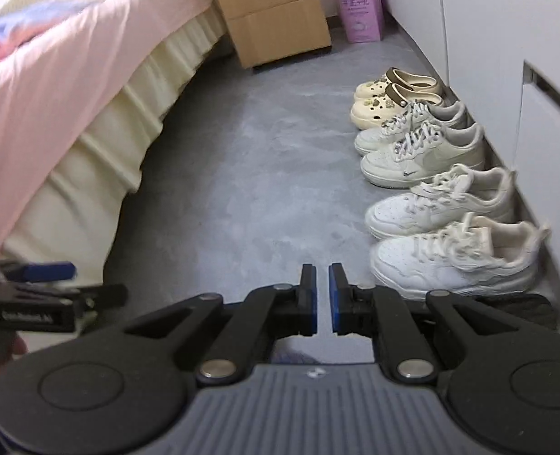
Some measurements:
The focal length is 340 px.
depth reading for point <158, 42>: 91.5 cm
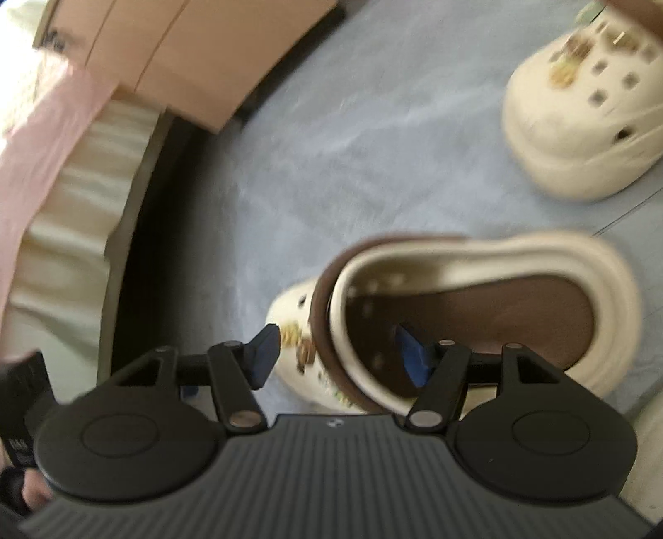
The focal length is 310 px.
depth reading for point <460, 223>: 24.6 cm
